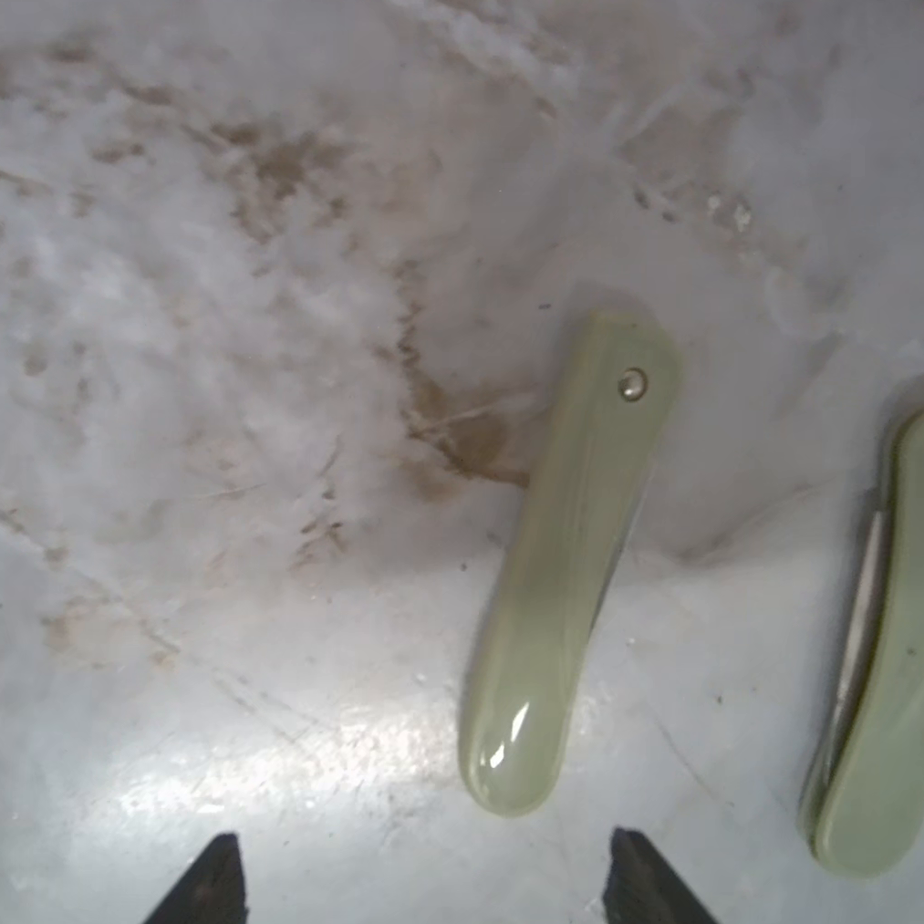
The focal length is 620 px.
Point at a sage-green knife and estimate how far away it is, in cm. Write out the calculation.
Pixel: (621, 377)
Edge pixels: (487, 808), (638, 319)
Apparent size = sqrt((638 - 487)**2 + (808 - 319)**2) = 512 px
True size ~ 10.3 cm
Depth = focal length * true size / apparent size = 620 * 10.3 / 512 = 12.5 cm
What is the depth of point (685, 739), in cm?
14.2
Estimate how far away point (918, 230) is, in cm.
11.8
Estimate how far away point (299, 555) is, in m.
0.13
